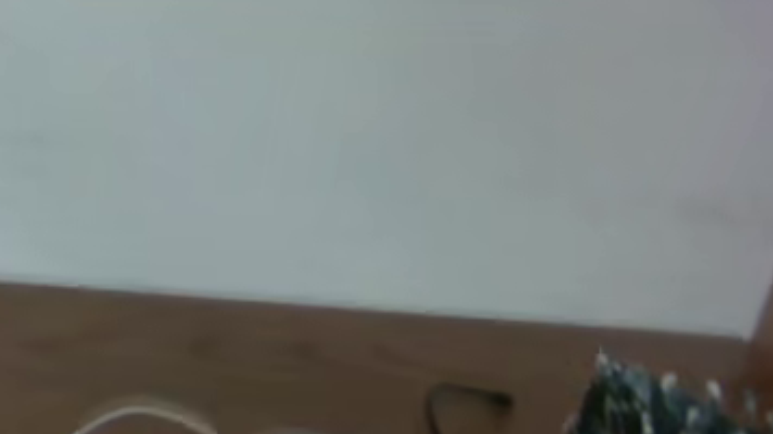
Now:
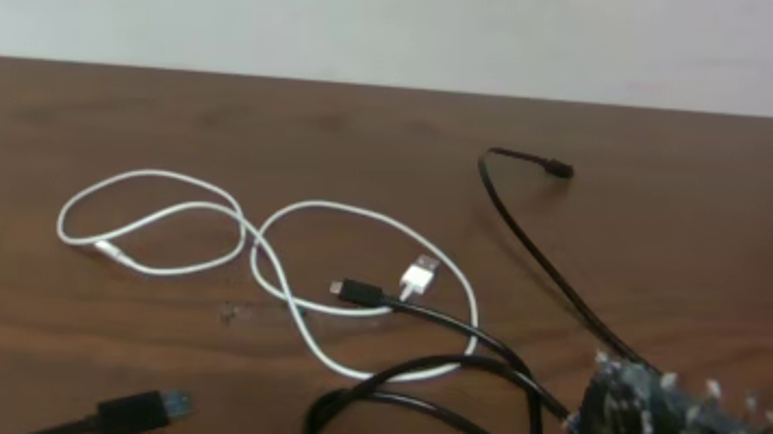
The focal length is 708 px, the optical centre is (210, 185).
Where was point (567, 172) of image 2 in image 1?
[509, 401]
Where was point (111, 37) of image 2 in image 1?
[108, 268]
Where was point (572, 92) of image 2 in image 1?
[516, 312]
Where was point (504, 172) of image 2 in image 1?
[448, 409]
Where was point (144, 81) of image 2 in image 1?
[136, 307]
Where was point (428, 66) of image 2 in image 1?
[387, 291]
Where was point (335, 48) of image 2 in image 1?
[305, 277]
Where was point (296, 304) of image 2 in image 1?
out of view
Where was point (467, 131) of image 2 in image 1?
[422, 356]
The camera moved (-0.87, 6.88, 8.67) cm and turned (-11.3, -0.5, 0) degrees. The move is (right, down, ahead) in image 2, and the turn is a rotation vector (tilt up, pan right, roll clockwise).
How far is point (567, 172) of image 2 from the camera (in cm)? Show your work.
Match in image 1: (509, 401)
Lens distortion: small
Without the rotation = (509, 401) rotated by (11.3, 0.5, 0) degrees = (505, 256)
Parallax in y = 256 - 172 = 84 px
Pixels from centre = 256 - 185 = 71 px
Depth = (focal length × move down - pixels from centre × move ahead) / parallax = (708 × 6.88 - 71 × 8.67) / 84 = (4871.04 - 615.57) / 84 = 4255.47 / 84 = 50.7 cm
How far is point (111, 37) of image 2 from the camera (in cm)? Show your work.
Match in image 1: (108, 268)
Lens distortion: small
Without the rotation = (108, 268) rotated by (11.3, 0.5, 0) degrees = (115, 128)
Parallax in y = 128 - 37 = 91 px
Pixels from centre = 128 - 185 = -57 px
Depth = (focal length × move down - pixels from centre × move ahead) / parallax = (708 × 6.88 - (-57) × 8.67) / 91 = (4871.04 - (-494.19)) / 91 = 5365.23 / 91 = 59.0 cm
